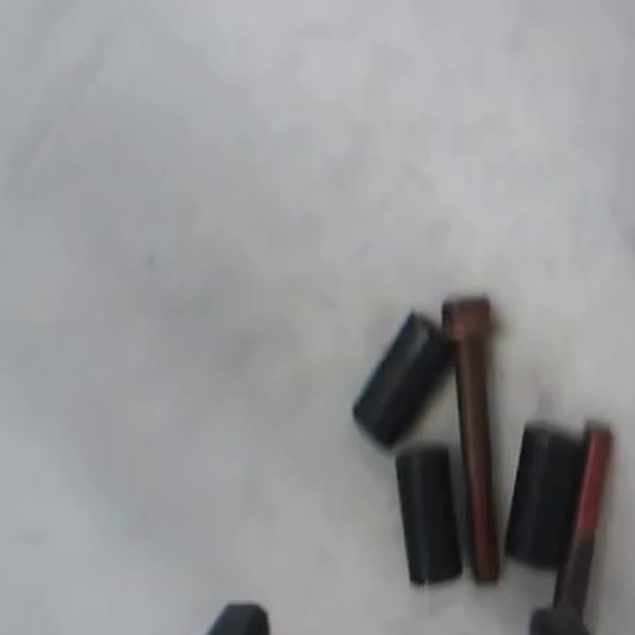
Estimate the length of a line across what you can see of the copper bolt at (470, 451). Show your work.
Actual size ≈ 8.0 cm
Opposite edges: (466, 297), (475, 577)
Size in pixels = √((475 − 466)² + (577 − 297)²) = 280 px
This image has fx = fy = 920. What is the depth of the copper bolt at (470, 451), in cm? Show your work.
Distance from the camera = focal length × actual size / size in pixels = 920 × 8.0 / 280 = 26.3 cm
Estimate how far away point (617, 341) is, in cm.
25.1
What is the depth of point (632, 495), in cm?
25.6
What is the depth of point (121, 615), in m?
0.307
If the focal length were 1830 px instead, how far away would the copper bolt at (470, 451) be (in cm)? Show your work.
Distance from the camera = focal length × actual size / size in pixels = 1830 × 8.0 / 280 = 52.3 cm
